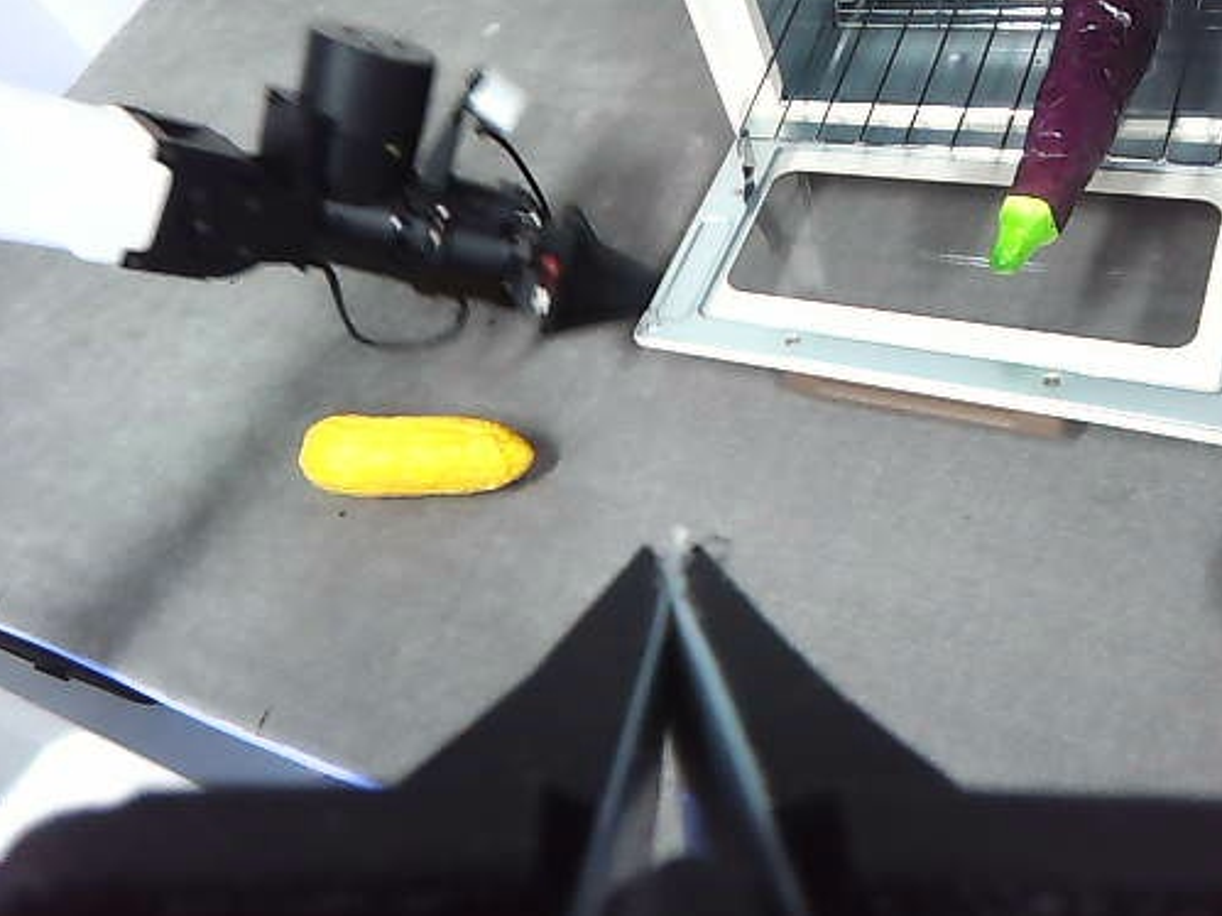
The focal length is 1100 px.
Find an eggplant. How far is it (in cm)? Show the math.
Pixel: (1110, 20)
Edges: (1035, 103), (1115, 127)
Apparent span = sqrt((1115 - 1035)^2 + (127 - 103)^2) = 84 px
Real span: about 3.5 cm
Distance = focal length * real span / apparent span = 1100 * 3.5 / 84 = 45.8 cm
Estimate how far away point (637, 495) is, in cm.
55.7
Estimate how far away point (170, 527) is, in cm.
64.3
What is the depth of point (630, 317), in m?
0.624
